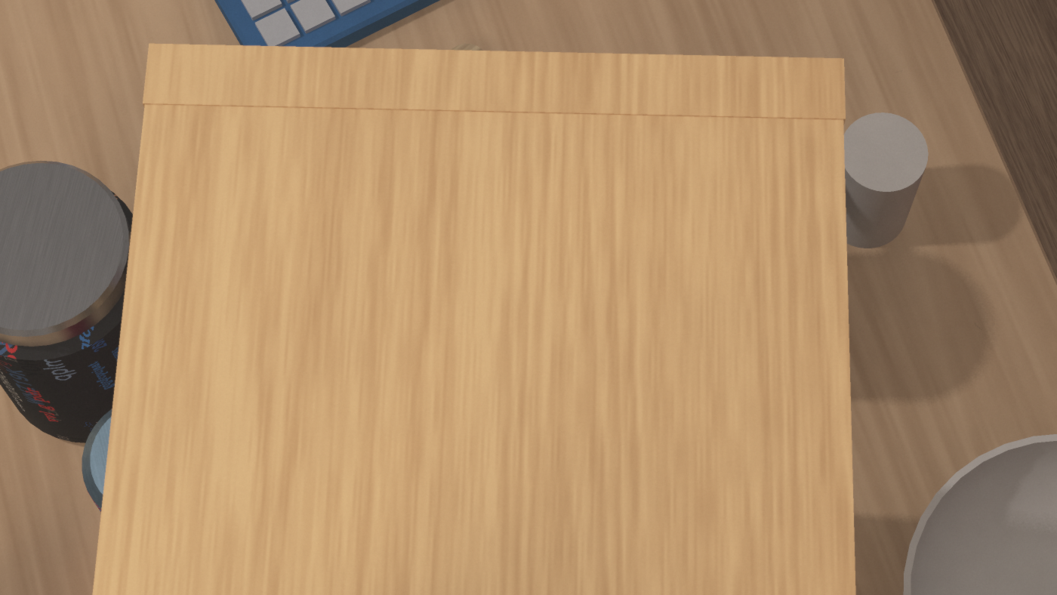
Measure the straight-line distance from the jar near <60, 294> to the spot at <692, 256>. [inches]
15.1in
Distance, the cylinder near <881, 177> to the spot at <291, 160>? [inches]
17.5in
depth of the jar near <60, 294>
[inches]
34.1in
